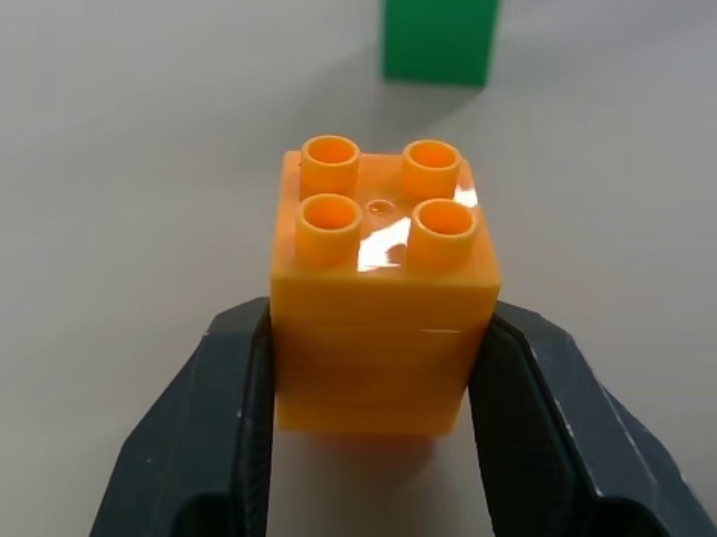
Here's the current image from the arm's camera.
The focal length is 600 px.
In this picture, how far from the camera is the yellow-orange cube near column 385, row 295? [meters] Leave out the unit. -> 0.083
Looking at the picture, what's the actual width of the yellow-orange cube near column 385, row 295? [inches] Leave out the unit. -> 1.2
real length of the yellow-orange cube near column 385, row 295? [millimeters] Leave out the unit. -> 47
